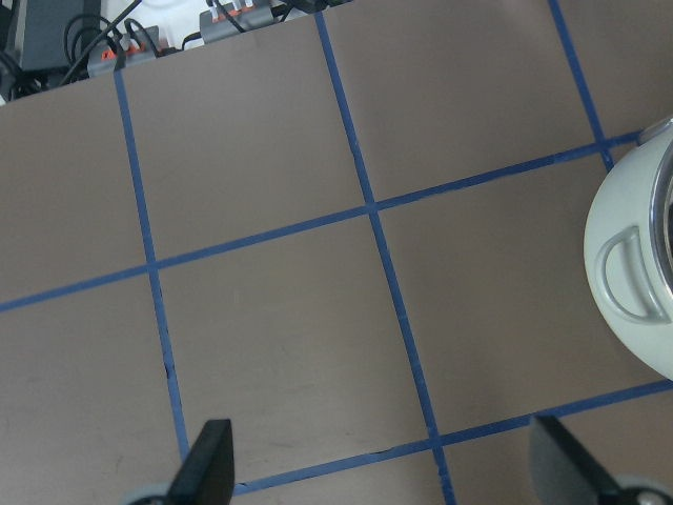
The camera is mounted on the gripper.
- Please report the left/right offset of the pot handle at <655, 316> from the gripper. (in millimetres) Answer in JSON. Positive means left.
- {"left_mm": -216}
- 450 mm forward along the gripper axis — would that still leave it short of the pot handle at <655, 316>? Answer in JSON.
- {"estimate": false}
